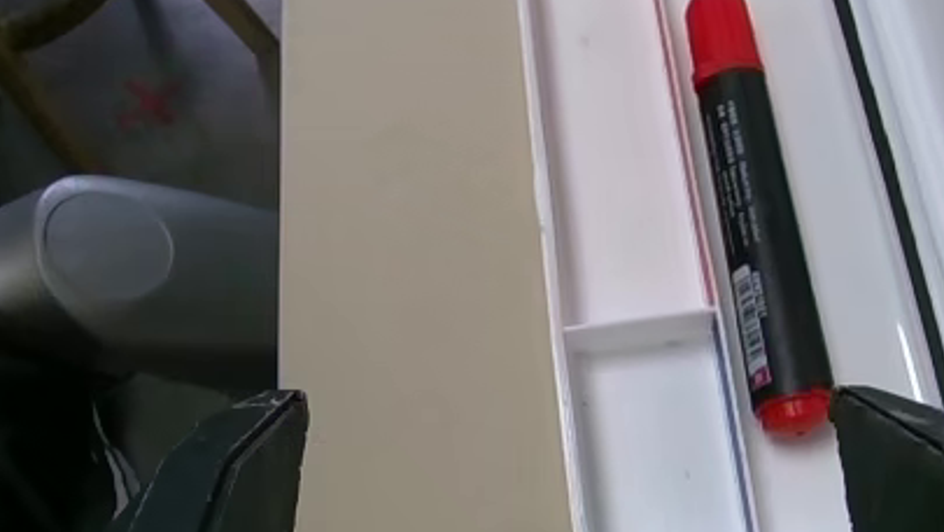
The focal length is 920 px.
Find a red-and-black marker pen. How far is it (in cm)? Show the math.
Pixel: (788, 376)
Edge pixels: (722, 216), (790, 203)
Size in the image = √((790 - 722)² + (216 - 203)²) = 69 px
Real size ≈ 1.6 cm
Depth = focal length × real size / size in the image = 920 × 1.6 / 69 = 21.3 cm
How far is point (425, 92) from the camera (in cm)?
26.4
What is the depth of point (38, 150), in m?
1.201
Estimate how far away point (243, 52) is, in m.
1.269
